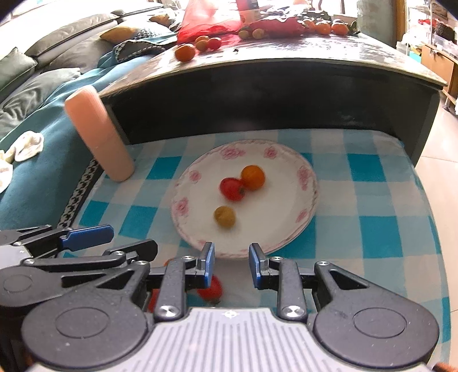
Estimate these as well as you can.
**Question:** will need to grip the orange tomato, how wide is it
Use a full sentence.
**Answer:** The breadth of the orange tomato is about 0.031 m.

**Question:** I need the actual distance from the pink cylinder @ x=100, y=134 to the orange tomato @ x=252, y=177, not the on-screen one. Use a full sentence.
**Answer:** The direct distance between the pink cylinder and the orange tomato works out to 0.249 m.

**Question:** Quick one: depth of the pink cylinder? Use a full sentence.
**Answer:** Looking through the camera, the pink cylinder is about 0.285 m away.

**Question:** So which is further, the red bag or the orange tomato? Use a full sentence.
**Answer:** Of the red bag and the orange tomato, the one sitting further away is the red bag.

